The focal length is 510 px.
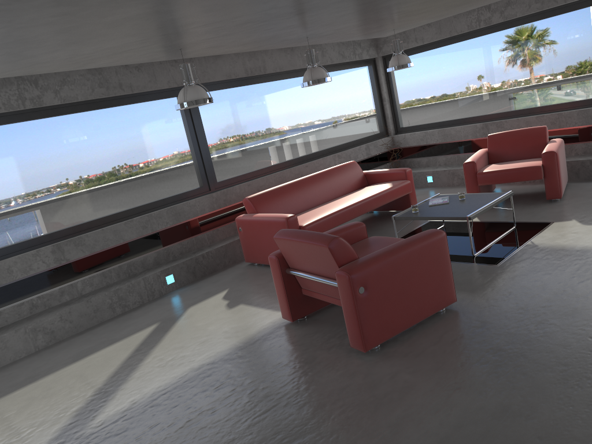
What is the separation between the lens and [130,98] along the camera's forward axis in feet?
21.1

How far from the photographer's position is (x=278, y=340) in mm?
4329

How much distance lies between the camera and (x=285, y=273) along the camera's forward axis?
446cm

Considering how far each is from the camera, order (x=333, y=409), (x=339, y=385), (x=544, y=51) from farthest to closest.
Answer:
(x=544, y=51)
(x=339, y=385)
(x=333, y=409)

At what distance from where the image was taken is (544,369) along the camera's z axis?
3.12m

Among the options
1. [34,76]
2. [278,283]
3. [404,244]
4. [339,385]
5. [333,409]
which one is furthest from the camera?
[34,76]

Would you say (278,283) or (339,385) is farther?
(278,283)

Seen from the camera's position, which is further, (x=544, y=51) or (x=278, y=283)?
(x=544, y=51)

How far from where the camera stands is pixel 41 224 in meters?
5.80

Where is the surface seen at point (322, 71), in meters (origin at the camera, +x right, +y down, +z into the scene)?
(0.32, -1.82, 6.20)

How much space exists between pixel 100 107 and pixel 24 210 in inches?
59.1

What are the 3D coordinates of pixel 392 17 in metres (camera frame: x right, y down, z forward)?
(1.15, -2.43, 6.07)

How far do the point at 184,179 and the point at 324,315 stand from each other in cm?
330

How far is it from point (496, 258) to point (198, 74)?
14.8 feet

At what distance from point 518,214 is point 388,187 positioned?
1726 mm

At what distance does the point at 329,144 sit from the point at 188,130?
2819 millimetres

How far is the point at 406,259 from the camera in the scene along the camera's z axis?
385 cm

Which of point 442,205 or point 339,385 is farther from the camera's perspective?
point 442,205

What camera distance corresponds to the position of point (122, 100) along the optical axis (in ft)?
20.9

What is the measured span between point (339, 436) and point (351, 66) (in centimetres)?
754

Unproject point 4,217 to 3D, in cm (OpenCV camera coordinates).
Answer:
(-315, -5, 554)

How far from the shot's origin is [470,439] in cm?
266

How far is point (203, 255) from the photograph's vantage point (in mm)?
6698
